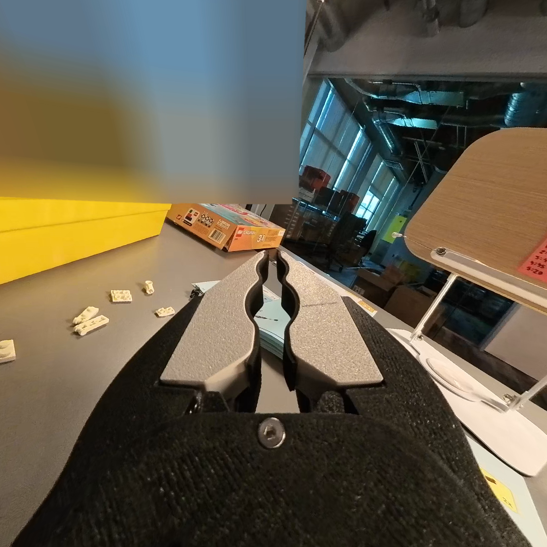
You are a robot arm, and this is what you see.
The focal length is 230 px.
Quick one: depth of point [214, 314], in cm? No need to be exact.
9
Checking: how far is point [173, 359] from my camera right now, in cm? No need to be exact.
7
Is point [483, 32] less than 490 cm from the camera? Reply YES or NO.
YES
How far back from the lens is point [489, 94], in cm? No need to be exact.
262
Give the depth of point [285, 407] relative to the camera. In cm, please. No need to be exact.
19
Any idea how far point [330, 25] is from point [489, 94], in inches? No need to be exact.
78
